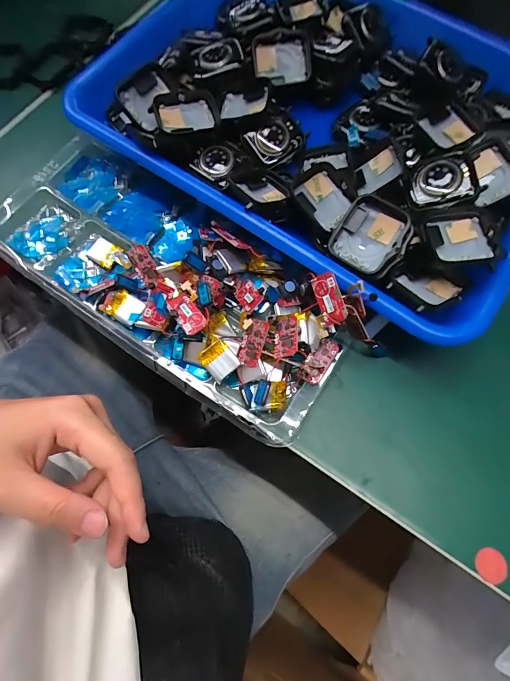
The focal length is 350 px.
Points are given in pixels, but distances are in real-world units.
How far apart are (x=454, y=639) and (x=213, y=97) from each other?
0.68 m

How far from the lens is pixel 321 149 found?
9.22 inches

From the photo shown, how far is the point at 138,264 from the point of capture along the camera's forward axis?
0.22m

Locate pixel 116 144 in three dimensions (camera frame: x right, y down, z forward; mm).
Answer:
(-93, -132, 233)

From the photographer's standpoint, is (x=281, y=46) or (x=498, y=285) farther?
(x=281, y=46)

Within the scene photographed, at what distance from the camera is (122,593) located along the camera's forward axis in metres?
0.23

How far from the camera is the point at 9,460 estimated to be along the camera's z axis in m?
0.18

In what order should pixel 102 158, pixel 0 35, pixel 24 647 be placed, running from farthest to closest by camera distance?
pixel 0 35 > pixel 102 158 > pixel 24 647

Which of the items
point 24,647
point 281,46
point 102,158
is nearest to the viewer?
point 24,647

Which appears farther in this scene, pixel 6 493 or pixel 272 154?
pixel 272 154

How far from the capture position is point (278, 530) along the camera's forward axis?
36.0cm

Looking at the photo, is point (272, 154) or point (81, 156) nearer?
point (272, 154)

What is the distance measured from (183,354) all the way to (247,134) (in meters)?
0.15

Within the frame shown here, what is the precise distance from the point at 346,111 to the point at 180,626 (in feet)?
1.24

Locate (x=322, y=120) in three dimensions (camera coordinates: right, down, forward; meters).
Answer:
(0.048, -0.157, 0.246)

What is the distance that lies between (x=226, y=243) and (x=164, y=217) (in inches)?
2.37

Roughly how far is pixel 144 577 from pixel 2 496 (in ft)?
0.44

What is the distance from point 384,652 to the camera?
0.50 m

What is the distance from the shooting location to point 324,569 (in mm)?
577

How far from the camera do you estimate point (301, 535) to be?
0.36 m

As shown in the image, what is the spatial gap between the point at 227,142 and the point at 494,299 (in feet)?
0.61

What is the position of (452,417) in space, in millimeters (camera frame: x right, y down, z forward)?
(119, 46, 208)

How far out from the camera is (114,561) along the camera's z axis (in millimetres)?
186
